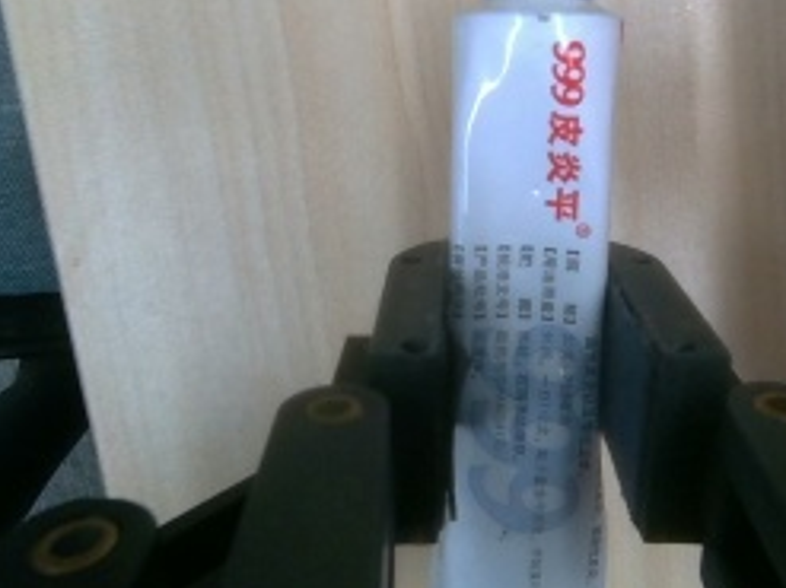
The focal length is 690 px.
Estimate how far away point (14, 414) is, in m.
0.341
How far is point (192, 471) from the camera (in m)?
0.143
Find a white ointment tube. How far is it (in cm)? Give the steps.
Pixel: (536, 39)
Edges: (454, 249), (607, 253)
Size in pixels = sqrt((607 - 454)^2 + (253 - 249)^2) = 153 px
True size: about 1.9 cm
Distance = focal length * true size / size in pixels = 690 * 1.9 / 153 = 8.6 cm
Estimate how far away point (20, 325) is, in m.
0.313
